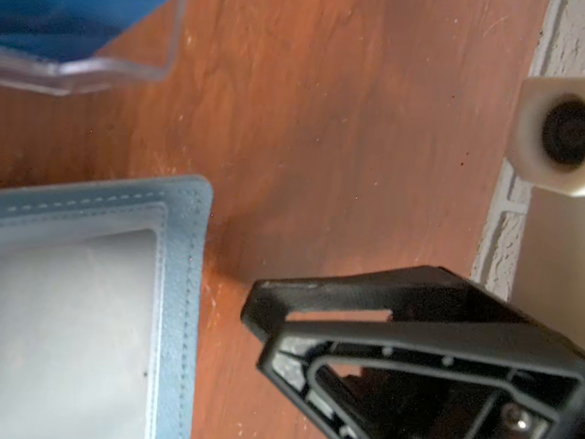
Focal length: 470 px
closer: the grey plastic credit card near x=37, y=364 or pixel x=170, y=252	the grey plastic credit card near x=37, y=364
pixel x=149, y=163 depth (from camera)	5.0 inches
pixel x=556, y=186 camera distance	6.4 inches
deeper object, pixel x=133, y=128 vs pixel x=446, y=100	pixel x=446, y=100
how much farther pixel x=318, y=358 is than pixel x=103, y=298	1.1 inches
